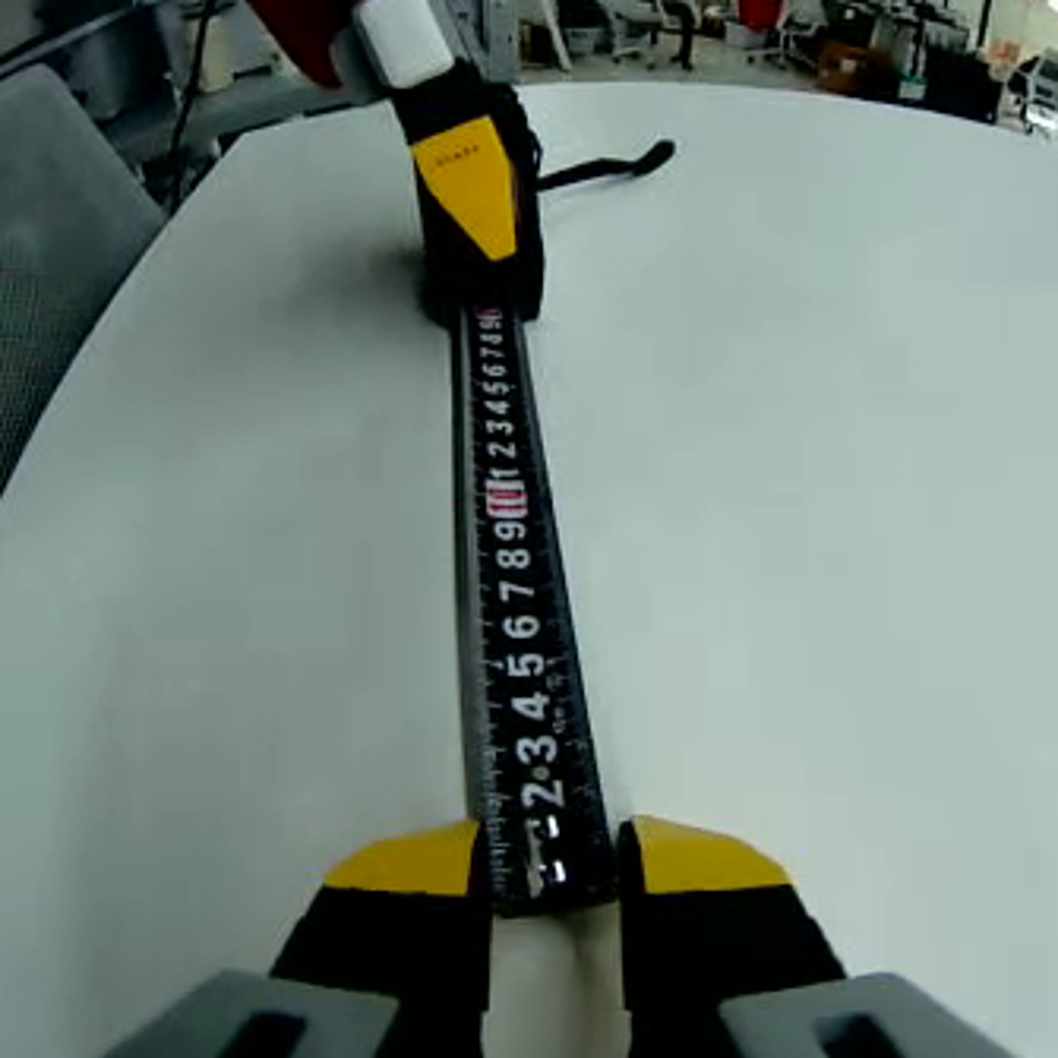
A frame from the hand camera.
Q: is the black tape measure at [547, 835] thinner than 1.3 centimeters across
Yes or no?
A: No.
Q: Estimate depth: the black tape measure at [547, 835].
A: Approximately 11.1 centimeters.
